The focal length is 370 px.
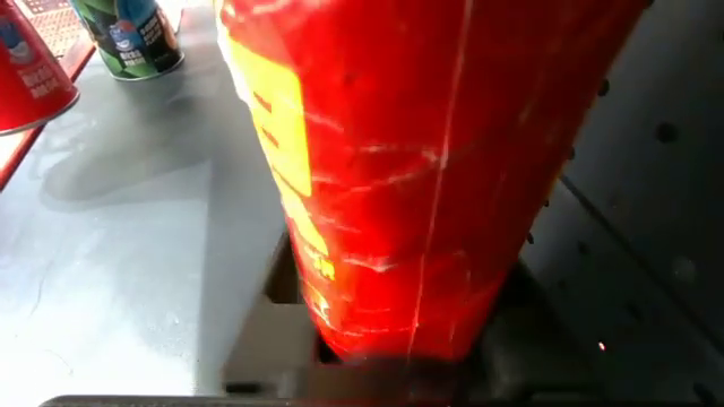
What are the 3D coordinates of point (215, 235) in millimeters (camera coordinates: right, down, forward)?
(-83, 20, 215)

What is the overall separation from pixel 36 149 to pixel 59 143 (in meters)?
0.015

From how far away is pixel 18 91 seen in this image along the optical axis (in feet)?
0.653

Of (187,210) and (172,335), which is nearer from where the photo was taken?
(172,335)

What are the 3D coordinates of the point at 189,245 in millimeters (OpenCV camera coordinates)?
(-96, 25, 210)

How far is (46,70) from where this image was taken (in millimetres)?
210

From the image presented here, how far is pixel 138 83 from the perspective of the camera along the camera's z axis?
34.4cm

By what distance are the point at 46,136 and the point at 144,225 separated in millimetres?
152

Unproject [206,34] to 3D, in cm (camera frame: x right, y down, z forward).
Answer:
(-16.9, -18.4, 40.8)

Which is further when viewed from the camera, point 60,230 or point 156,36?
point 156,36

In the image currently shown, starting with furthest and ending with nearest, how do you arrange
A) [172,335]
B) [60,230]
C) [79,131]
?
[79,131] > [60,230] > [172,335]

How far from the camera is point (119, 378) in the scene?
164 mm

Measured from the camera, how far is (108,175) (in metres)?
0.251

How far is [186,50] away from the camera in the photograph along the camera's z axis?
1.258ft

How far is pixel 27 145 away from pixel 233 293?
23.0 cm

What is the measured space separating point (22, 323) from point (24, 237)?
0.196 ft

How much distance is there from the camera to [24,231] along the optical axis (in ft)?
0.716

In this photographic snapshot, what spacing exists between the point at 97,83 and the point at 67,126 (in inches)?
2.91

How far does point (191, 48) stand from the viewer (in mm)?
387

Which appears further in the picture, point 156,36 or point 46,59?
point 156,36

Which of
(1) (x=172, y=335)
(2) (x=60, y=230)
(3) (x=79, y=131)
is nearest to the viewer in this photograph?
(1) (x=172, y=335)

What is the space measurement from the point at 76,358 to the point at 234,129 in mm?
175

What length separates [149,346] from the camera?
17.4cm
